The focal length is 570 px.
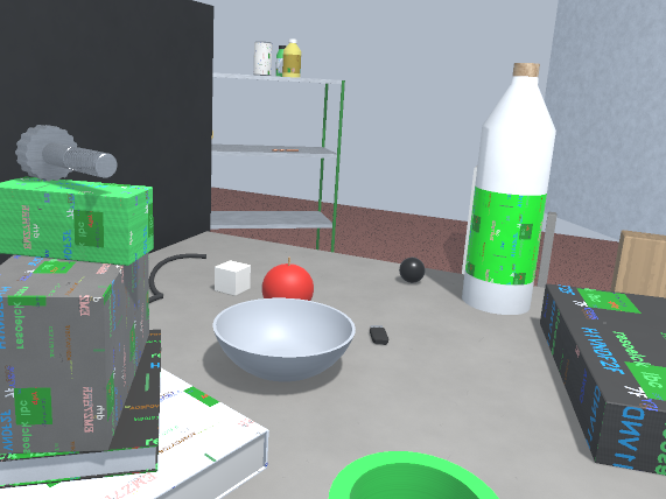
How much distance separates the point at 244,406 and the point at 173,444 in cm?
11.3

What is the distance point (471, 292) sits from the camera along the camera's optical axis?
759 millimetres

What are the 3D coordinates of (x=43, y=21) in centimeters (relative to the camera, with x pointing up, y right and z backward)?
(26.1, -33.1, -62.9)

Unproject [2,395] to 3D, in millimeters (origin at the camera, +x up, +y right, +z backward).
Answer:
(-84, -190, -329)

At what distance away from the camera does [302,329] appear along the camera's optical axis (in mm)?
615

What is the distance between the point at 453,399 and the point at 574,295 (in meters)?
0.231

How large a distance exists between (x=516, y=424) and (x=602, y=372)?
0.274 feet

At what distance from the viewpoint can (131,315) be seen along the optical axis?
0.411 m

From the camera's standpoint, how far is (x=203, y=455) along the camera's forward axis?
0.383 m

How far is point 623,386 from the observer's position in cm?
47.0

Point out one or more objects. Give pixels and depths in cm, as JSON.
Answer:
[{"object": "ball", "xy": [412, 269], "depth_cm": 81.6}, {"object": "bolt", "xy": [51, 154], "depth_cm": 37.6}, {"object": "cube", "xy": [232, 278], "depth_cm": 73.6}, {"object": "bowl", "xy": [284, 337], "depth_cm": 61.1}]

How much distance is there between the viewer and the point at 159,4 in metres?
0.808

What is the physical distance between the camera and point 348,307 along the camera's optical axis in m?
0.731

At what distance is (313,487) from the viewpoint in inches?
16.07
